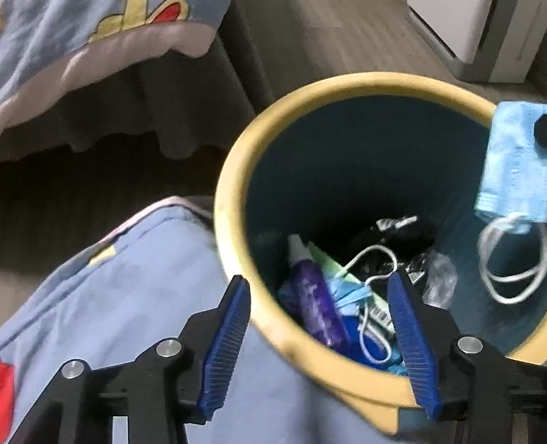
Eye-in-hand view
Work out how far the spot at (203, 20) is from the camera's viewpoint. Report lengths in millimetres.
Maybe 189 mm.

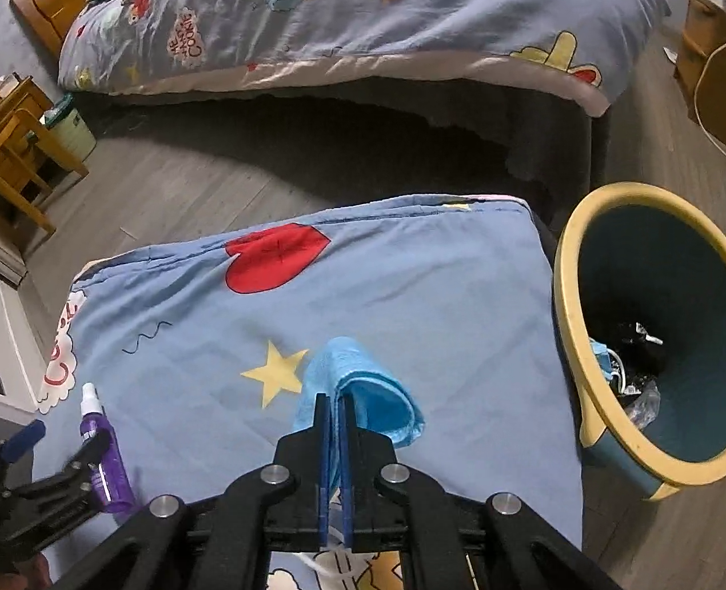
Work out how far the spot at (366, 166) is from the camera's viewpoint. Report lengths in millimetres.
Maybe 665 mm.

